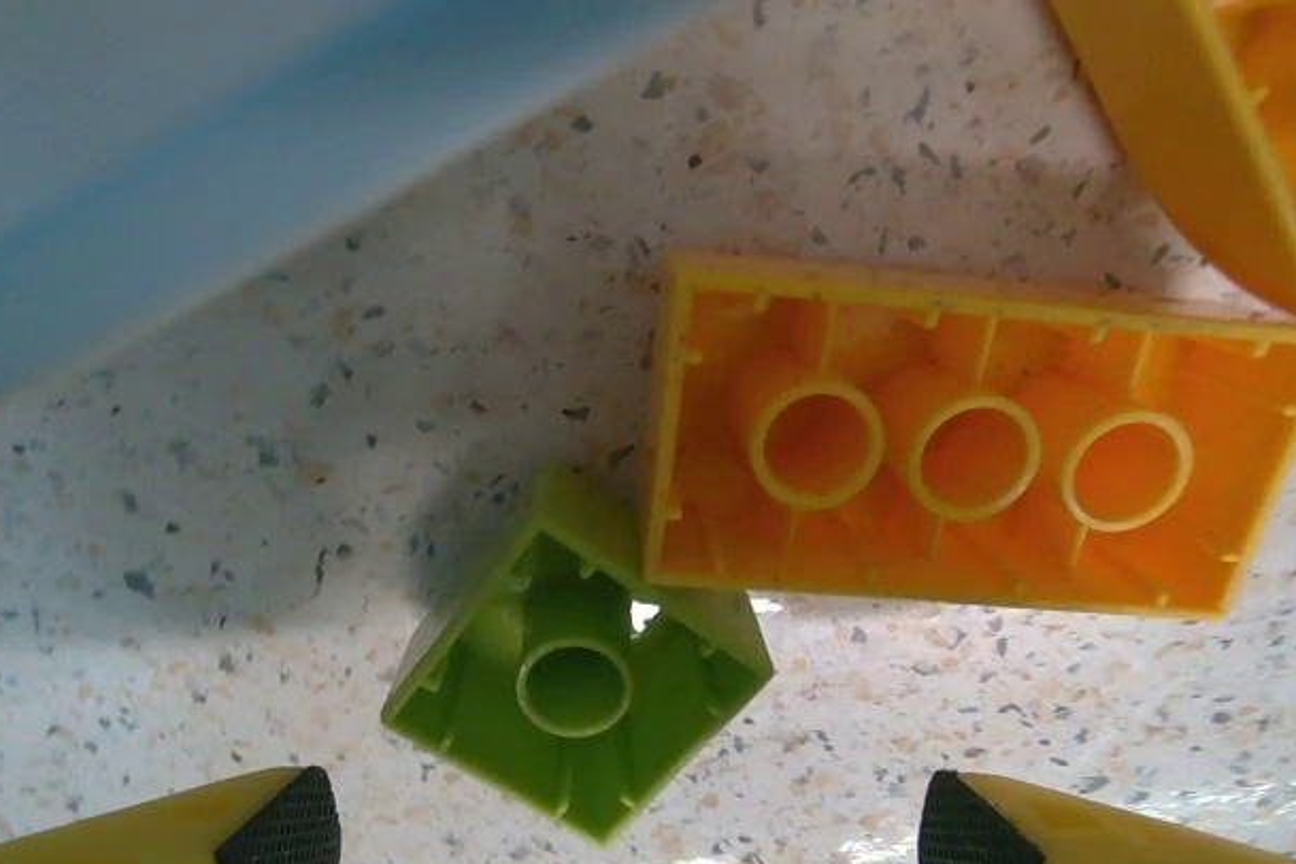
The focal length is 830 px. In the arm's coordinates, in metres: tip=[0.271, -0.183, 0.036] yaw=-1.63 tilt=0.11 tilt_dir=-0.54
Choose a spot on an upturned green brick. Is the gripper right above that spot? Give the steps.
Upturned green brick: pixel (575, 713)
Going straight down, the gripper lands at: (626, 791)
Error right in the image ~ -0.007 m
Error up in the image ~ 0.011 m
Image right, in the arm's axes = (cos(yaw), sin(yaw)) = (cos(-1.63), sin(-1.63)) = (-0.059, -0.998)
Image up, in the arm's axes = (-sin(yaw), cos(yaw)) = (0.998, -0.059)
Move = error right * image right + error up * image up = -0.007 * (-0.059, -0.998) + 0.011 * (0.998, -0.059) = (0.011, 0.006) m
Target = tip + move = (0.271, -0.183) + (0.011, 0.006) = (0.282, -0.177) m
Length of the move = sqrt(0.011**2 + 0.006**2) = 0.013 m
Lined up (within 0.02 m)? 0.013 < 0.02, so yes
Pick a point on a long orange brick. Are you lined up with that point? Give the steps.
Long orange brick: pixel (975, 458)
Going straight down, the gripper lands at: (626, 791)
Error right in the image ~ 0.037 m
Error up in the image ~ 0.039 m
Image right, in the arm's axes = (cos(yaw), sin(yaw)) = (cos(-1.63), sin(-1.63)) = (-0.059, -0.998)
Image up, in the arm's axes = (-sin(yaw), cos(yaw)) = (0.998, -0.059)
Move = error right * image right + error up * image up = 0.037 * (-0.059, -0.998) + 0.039 * (0.998, -0.059) = (0.037, -0.039) m
Target = tip + move = (0.271, -0.183) + (0.037, -0.039) = (0.308, -0.222) m
Length of the move = sqrt(0.037**2 + (-0.039)**2) = 0.054 m
Lined up (within 0.02 m)? 0.054 >= 0.02, so no
